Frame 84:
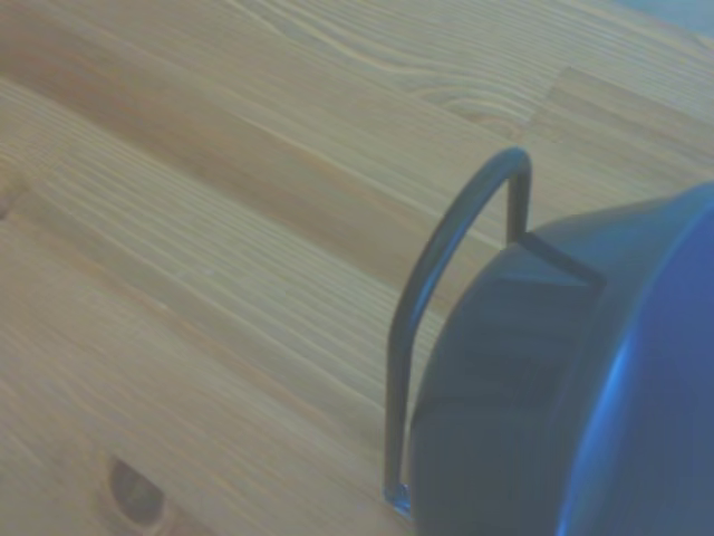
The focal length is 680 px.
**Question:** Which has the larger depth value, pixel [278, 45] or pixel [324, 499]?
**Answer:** Pixel [278, 45] is farther.

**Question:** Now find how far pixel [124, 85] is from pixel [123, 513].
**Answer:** ~18.5 centimeters

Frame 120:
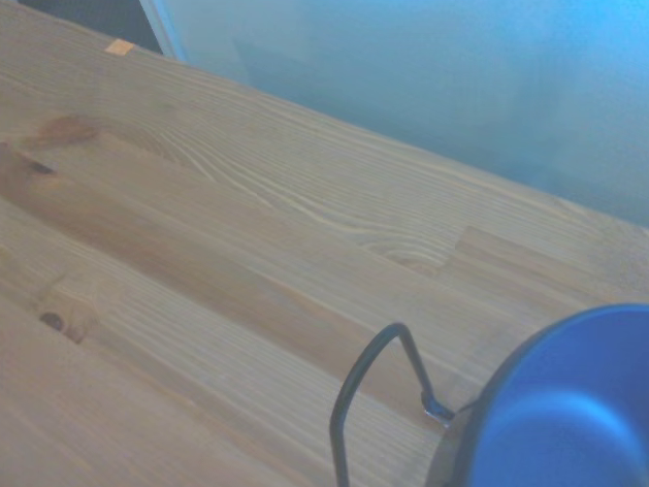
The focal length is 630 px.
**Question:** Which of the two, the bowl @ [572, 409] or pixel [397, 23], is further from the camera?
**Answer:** It's pixel [397, 23].

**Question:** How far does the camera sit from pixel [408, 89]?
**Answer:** 59.4 centimeters or so.

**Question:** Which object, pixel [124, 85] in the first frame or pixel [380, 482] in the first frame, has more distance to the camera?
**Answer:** The farther one is pixel [124, 85] in the first frame.

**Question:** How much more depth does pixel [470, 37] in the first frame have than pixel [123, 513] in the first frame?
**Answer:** Around 6.6 centimeters, I think.

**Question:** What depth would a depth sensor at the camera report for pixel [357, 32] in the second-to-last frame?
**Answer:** 30.9 centimeters, roughly.

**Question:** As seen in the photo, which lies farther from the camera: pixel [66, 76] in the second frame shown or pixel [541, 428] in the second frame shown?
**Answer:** The farther one is pixel [66, 76] in the second frame shown.

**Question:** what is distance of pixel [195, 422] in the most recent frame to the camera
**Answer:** I'd say 34.4 centimeters.

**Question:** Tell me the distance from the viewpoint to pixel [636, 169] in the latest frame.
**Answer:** Close to 51.2 centimeters.

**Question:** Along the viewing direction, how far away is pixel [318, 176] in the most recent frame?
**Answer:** I'd say 42.3 centimeters.

